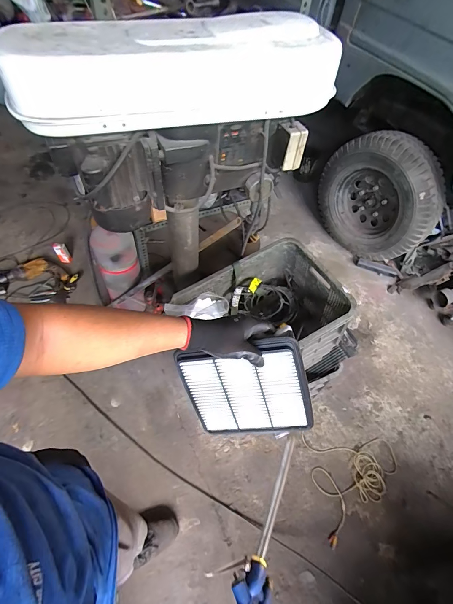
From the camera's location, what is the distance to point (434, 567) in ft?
3.342

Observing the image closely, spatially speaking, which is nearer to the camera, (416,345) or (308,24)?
(308,24)

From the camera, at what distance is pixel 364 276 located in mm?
1872

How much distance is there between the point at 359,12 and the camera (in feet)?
4.406

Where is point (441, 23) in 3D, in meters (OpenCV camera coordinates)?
(0.786, -1.016, 1.120)

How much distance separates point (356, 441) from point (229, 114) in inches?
52.24

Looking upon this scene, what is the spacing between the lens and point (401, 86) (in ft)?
5.362

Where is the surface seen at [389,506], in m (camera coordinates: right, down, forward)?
(0.636, 0.801, 1.187)

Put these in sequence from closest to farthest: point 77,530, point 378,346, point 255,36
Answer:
point 77,530 → point 255,36 → point 378,346

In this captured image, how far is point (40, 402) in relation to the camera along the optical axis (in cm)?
130.9

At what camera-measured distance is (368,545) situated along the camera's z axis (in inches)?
43.61

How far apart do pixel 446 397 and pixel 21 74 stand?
1.867 meters

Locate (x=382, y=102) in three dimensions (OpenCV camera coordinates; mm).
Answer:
(893, -1139, 1753)

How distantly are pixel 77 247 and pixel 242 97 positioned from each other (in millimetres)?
1510

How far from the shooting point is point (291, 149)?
774mm

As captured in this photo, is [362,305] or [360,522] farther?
[362,305]

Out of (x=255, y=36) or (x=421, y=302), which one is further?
(x=421, y=302)

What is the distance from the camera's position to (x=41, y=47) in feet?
1.657

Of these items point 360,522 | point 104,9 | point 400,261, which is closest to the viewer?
point 104,9

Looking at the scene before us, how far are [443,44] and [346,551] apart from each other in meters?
1.901

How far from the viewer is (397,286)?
180.1 cm

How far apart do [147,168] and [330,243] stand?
160.0 centimetres

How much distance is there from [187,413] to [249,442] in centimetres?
29.3
